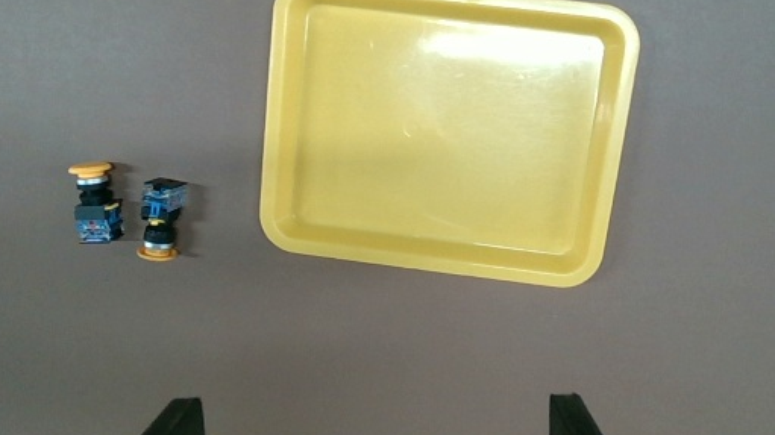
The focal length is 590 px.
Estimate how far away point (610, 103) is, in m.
0.539
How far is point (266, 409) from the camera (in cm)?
64.0
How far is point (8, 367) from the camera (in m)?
0.658
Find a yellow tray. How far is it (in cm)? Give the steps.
Location: (445, 132)
Endpoints: (267, 109), (620, 150)
Span in pixels = √((620 - 267)² + (150 - 109)²) = 355 px
Real span ≈ 33.0 cm
Depth = focal length × real span / span in pixels = 590 × 33.0 / 355 = 54.8 cm
